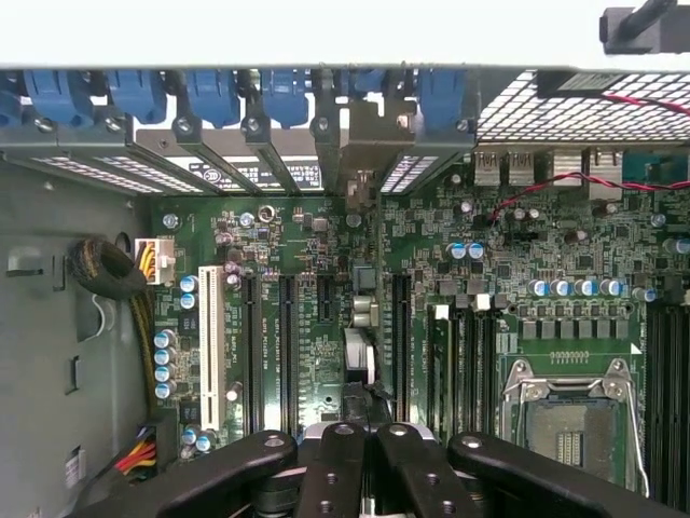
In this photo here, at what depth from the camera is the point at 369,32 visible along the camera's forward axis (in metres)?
0.083

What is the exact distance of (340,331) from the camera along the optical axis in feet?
0.768

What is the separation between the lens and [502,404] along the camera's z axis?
23.6 centimetres

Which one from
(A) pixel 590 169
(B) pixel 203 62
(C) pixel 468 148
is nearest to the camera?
(B) pixel 203 62

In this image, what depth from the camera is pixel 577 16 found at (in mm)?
84

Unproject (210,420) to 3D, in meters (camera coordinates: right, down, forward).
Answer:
(-0.070, 0.082, 0.223)

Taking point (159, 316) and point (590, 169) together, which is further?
point (159, 316)

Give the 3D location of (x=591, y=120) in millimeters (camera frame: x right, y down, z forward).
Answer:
(97, -56, 165)

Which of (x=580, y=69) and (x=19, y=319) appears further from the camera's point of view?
(x=19, y=319)

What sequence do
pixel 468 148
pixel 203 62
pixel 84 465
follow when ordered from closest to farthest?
pixel 203 62 → pixel 468 148 → pixel 84 465

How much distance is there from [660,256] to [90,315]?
11.68 inches

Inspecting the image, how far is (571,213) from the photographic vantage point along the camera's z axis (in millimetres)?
235

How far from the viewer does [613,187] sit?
20.6 cm

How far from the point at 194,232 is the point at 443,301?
14.2cm

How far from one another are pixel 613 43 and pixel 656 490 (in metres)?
0.260

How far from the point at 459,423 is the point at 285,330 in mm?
110

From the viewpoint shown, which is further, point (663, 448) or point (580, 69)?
point (663, 448)

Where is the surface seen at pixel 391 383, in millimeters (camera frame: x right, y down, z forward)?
(26, 66, 234)

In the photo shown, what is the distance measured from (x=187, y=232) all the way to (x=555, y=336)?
211 mm

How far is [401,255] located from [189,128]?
0.140 meters

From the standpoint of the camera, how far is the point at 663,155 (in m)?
0.221

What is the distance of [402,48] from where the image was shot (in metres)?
0.083

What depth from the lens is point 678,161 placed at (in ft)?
0.741
